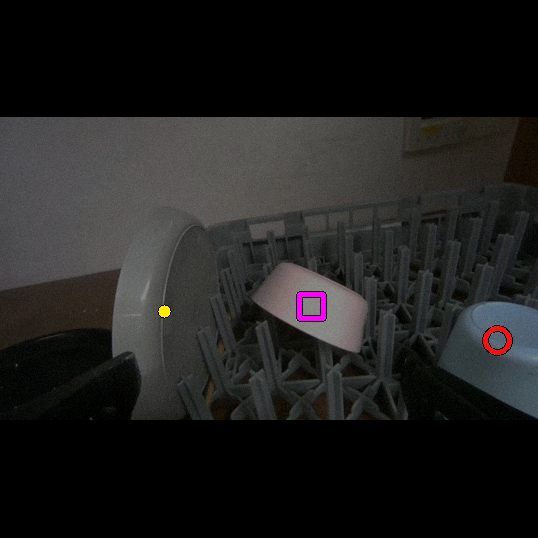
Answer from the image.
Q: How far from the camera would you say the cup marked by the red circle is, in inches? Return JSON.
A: {"estimate_in": 6.4}
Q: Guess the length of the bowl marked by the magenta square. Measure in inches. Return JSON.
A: {"estimate_in": 4.1}
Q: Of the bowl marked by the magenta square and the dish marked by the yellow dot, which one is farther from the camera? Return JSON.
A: {"estimate": "bowl"}
